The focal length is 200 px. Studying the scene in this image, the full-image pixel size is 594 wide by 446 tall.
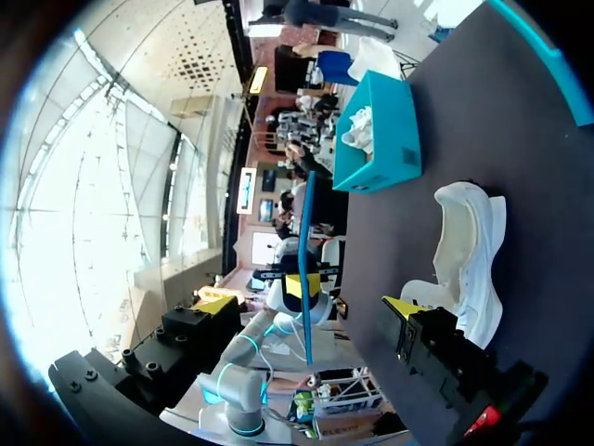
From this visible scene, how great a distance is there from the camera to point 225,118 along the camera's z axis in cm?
581.1

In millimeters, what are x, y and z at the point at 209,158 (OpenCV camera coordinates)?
(-3466, -2419, 5798)

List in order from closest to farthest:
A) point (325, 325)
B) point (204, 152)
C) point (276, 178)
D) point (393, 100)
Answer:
1. point (393, 100)
2. point (325, 325)
3. point (204, 152)
4. point (276, 178)

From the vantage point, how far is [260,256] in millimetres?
7196

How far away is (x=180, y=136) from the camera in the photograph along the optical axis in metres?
4.811

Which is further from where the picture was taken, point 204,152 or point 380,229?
point 204,152

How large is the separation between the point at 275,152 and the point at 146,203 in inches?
192.39

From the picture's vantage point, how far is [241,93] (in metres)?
5.518

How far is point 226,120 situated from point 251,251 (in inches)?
199.63

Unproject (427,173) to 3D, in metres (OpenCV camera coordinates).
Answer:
(0.280, -0.132, 0.392)

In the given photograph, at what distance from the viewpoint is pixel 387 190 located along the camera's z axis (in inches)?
23.46

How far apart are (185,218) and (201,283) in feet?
7.948

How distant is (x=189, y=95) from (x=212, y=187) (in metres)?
3.423

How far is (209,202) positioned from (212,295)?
340.0 centimetres

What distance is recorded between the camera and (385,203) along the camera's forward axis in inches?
23.81

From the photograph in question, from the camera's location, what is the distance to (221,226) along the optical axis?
7149 mm

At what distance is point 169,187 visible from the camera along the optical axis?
478.8 centimetres

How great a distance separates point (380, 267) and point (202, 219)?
7.225 m

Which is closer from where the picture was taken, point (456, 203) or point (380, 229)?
point (456, 203)

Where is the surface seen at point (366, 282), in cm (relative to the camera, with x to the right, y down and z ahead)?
(21.5, 20.4, 70.8)

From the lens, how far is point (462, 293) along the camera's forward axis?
0.574 ft

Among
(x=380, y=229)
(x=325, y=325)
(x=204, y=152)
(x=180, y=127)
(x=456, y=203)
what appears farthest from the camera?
(x=204, y=152)

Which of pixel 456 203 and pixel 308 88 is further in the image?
pixel 308 88
